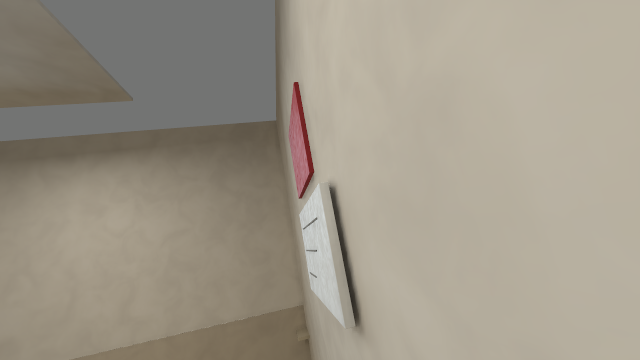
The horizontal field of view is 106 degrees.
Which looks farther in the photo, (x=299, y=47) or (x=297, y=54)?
(x=297, y=54)

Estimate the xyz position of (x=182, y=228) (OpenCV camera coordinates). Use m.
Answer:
(-1.974, 0.696, 3.509)

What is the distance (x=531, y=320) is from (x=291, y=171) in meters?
2.512

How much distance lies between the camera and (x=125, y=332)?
307.7 cm

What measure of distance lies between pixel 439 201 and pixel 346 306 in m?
0.673

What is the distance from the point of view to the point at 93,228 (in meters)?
3.327

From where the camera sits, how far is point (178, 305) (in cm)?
324.8

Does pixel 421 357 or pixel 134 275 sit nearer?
pixel 421 357

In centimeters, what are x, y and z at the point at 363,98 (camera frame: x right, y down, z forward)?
(11.1, -20.7, 62.1)

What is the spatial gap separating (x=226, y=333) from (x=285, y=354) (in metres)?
0.838

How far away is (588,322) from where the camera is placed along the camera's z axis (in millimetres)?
218

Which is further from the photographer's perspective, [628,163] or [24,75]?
[24,75]

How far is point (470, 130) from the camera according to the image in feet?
1.033

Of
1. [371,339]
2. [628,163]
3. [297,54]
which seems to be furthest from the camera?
[297,54]

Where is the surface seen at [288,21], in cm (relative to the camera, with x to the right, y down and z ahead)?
(-20.7, -104.3, 160.9)

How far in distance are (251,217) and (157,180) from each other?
148.6cm

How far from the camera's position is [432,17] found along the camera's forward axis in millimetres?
354

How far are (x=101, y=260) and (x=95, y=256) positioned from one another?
9.6 cm

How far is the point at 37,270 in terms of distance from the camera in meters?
3.100

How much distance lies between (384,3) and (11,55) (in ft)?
11.169

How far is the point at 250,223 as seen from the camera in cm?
368.2

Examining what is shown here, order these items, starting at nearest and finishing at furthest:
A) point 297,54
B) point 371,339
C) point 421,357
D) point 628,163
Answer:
point 628,163 < point 421,357 < point 371,339 < point 297,54

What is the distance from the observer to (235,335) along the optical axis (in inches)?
128.11
